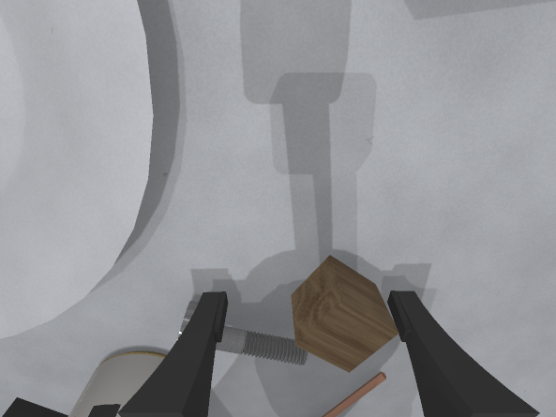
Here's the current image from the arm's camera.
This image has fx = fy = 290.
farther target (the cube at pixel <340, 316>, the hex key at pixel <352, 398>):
hex key
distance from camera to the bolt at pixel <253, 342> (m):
0.122
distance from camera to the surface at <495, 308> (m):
0.135
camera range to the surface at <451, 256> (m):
0.122
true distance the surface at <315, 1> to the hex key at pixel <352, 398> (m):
0.181
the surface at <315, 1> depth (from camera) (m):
0.083
